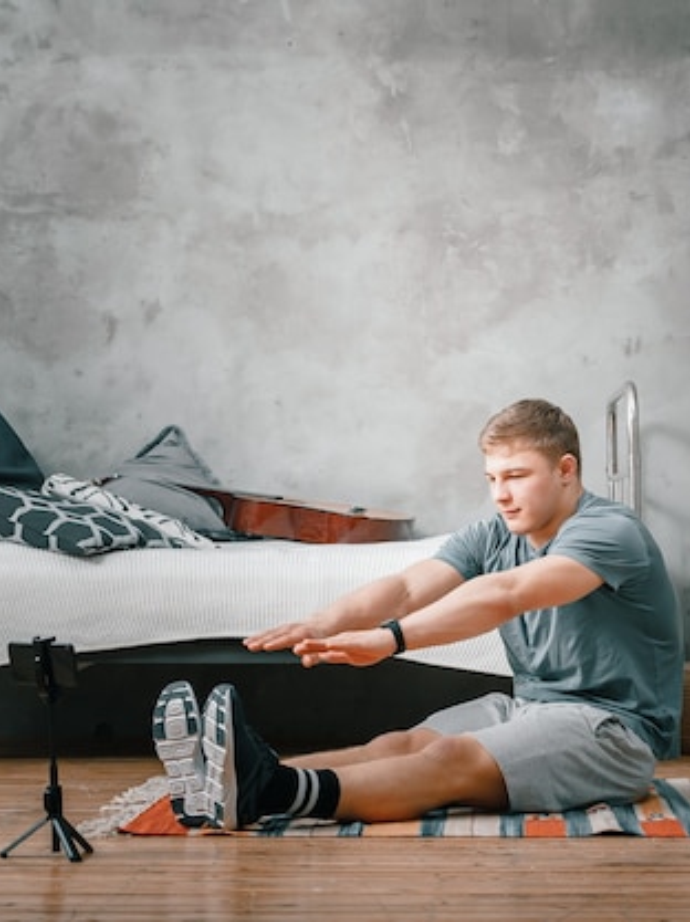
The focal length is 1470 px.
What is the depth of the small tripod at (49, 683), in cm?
234.8
